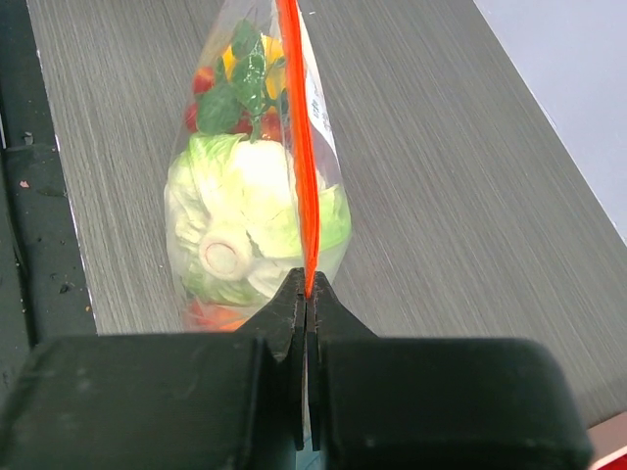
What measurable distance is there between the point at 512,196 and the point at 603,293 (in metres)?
0.180

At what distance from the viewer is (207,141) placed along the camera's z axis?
213 mm

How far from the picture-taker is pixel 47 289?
303 mm

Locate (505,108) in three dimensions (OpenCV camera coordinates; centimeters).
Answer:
(30.3, -20.2, 60.7)

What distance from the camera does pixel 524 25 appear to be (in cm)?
64.2

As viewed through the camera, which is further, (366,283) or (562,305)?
(562,305)

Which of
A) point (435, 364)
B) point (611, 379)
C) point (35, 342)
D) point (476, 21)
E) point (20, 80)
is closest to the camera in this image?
point (435, 364)

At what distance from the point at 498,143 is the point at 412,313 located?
12.64 inches

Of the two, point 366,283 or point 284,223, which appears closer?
point 284,223

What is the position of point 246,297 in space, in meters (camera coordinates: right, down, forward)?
(-0.040, 0.037, 0.225)

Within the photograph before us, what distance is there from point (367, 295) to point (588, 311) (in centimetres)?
32.2

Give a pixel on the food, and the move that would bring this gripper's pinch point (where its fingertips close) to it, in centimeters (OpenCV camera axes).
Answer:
[229,246], offset (-4.4, -1.2, 6.2)

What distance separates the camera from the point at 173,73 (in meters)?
0.414

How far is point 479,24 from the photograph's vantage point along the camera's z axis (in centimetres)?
68.0

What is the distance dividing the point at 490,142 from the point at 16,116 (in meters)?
0.573

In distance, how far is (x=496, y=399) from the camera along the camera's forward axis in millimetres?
32

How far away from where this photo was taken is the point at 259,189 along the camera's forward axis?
0.676 feet

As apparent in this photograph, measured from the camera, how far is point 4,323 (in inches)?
10.96

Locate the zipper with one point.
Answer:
(302, 147)
